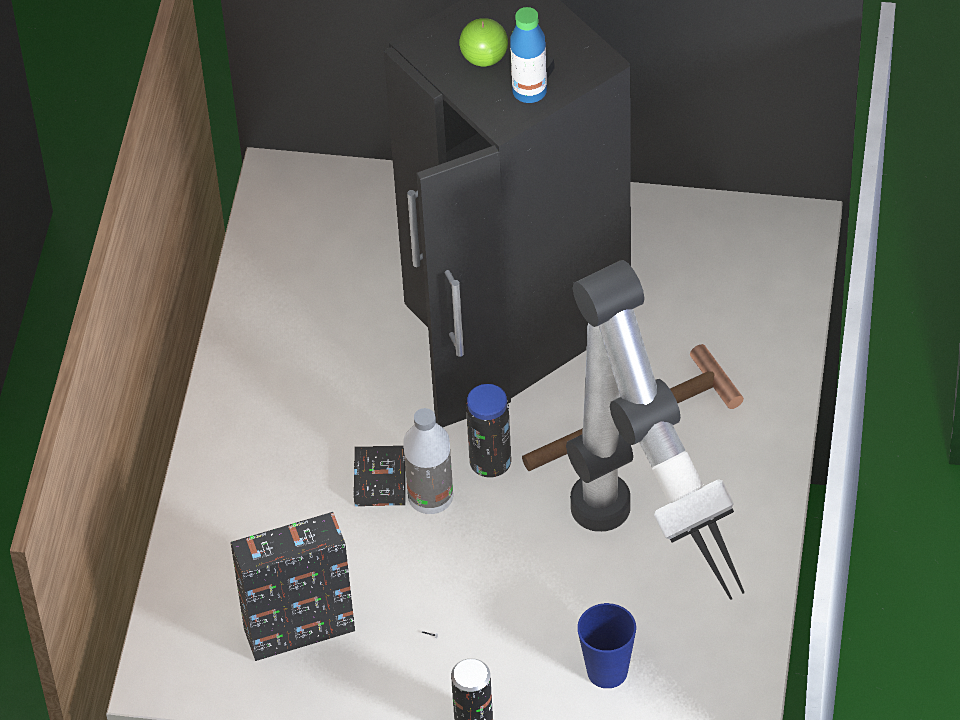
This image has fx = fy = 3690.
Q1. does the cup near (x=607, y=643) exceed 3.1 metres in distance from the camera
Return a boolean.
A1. true

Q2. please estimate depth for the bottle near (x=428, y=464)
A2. approx. 5.19 metres

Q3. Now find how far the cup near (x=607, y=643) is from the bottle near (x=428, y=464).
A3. approx. 0.36 metres

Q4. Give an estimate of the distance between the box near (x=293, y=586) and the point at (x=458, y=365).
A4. approx. 0.45 metres

